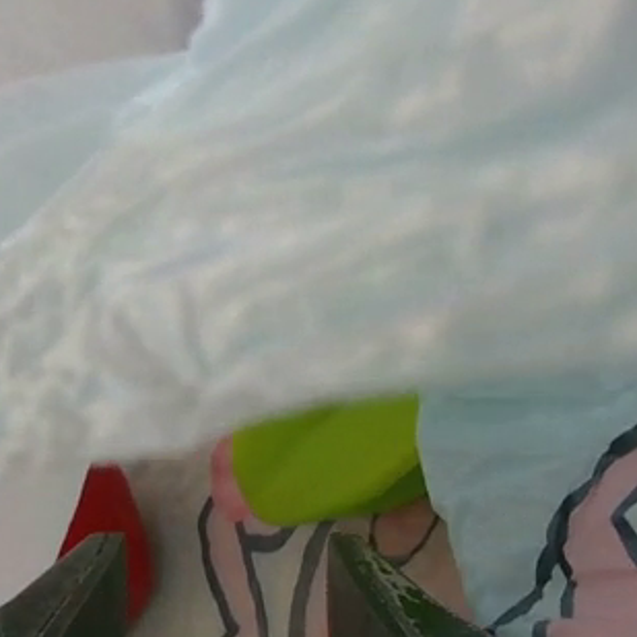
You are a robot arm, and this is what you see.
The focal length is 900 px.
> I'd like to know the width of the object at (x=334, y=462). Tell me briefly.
Close to 2.3cm.
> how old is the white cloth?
Can't tell the cloth's age from a photo.
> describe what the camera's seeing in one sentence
A pale, wrinkled cloth fills most of the view, with a green object and a red object partly visible below it on fabric with pink and dark line drawings, and two dark gripper fingers at the bottom edge.
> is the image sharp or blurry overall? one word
Blurry
